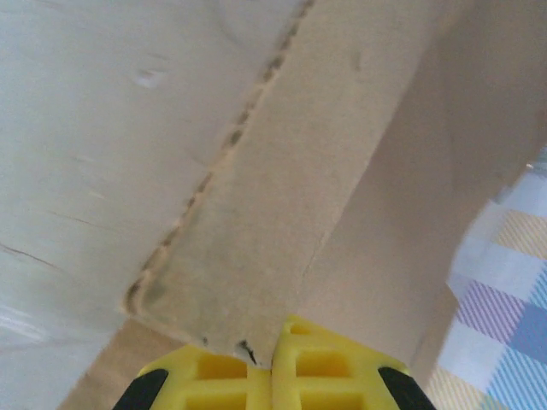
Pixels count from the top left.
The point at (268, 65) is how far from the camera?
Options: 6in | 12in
6in
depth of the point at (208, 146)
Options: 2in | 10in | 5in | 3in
5in
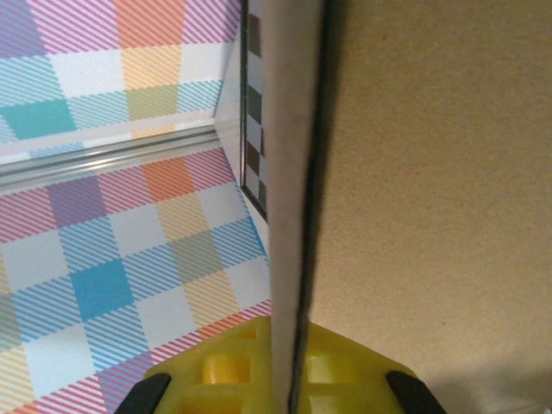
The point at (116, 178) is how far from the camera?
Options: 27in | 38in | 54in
27in
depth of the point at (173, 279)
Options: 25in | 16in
25in
